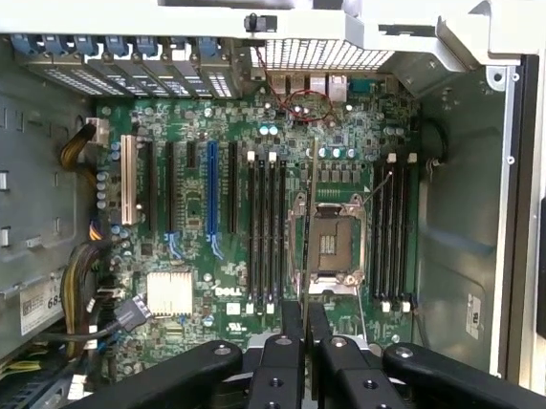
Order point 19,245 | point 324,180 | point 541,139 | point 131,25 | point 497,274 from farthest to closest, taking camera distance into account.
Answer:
point 541,139, point 324,180, point 19,245, point 497,274, point 131,25

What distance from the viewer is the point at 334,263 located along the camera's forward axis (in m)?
0.384

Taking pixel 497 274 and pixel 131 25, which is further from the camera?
pixel 497 274

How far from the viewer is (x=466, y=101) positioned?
285 millimetres

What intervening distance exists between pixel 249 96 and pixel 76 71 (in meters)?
0.154

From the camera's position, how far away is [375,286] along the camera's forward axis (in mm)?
385

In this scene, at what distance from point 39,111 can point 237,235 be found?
0.658 ft

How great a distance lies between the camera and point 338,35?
0.221m

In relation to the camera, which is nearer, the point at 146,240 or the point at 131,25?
the point at 131,25

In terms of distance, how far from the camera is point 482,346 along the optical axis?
0.263m

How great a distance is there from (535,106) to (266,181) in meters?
0.223

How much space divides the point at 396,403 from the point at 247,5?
0.389 meters

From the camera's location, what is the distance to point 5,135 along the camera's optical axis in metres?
0.253

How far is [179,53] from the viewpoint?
0.252 m

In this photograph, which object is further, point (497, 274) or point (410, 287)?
point (410, 287)

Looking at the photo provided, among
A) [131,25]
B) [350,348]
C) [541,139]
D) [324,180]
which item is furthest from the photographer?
[541,139]

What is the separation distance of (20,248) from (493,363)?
342mm

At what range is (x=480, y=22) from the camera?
226mm

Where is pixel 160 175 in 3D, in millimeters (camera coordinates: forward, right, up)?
(372, -112, 29)

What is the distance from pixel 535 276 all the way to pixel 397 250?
162mm

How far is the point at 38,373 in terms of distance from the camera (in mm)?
341

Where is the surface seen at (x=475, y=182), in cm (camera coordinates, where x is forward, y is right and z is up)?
(27.2, 14.7, 1.6)

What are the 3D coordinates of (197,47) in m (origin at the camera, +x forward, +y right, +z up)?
(0.249, -0.050, 0.104)
